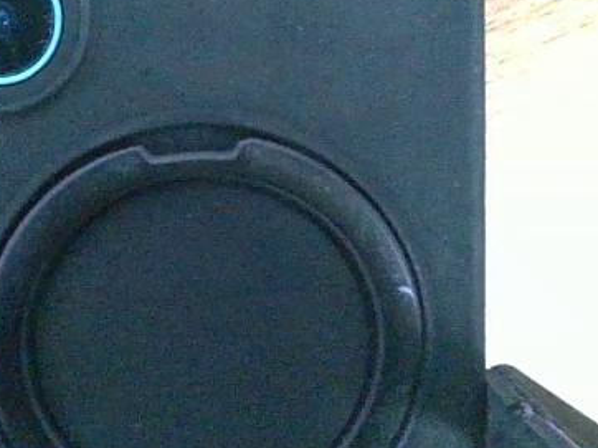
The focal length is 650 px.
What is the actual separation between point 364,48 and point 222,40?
0.017 m

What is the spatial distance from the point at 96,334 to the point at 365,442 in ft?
0.119

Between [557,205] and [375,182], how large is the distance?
3.4 centimetres

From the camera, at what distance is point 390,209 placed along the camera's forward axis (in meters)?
0.080

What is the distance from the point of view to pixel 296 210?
0.079 m

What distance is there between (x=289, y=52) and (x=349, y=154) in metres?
0.014

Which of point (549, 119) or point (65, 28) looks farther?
point (549, 119)

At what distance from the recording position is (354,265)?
8.1 cm

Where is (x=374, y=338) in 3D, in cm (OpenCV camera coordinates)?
(0.9, 1.4, 8.3)

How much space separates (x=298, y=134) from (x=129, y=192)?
21 mm

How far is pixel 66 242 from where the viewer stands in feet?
0.251

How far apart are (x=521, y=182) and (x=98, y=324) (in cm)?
6.2

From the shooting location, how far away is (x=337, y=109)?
77mm

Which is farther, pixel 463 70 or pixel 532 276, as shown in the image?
pixel 532 276

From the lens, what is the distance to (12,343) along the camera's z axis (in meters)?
0.079

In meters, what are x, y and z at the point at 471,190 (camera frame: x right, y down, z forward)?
(0.020, -0.004, 0.081)

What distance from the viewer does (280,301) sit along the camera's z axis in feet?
0.268

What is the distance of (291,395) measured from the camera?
0.084 meters

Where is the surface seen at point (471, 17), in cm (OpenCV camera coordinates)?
(2.0, -2.4, 7.7)

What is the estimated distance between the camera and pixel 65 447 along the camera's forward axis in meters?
0.082
